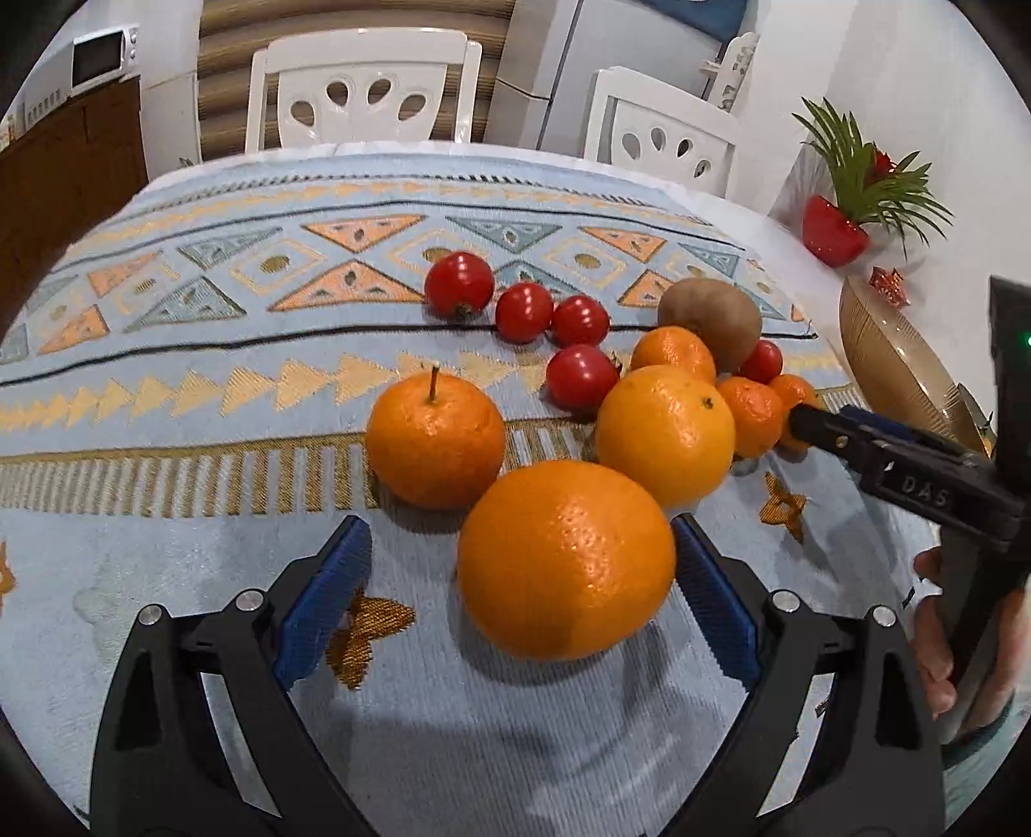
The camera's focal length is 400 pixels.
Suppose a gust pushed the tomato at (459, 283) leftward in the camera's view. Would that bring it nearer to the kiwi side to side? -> No
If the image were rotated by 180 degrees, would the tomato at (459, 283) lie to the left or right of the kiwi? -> Right
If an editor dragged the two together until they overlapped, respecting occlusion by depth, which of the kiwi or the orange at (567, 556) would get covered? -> The kiwi
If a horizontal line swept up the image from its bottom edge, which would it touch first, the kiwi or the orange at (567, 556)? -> The orange
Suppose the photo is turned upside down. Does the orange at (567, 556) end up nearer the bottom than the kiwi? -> No
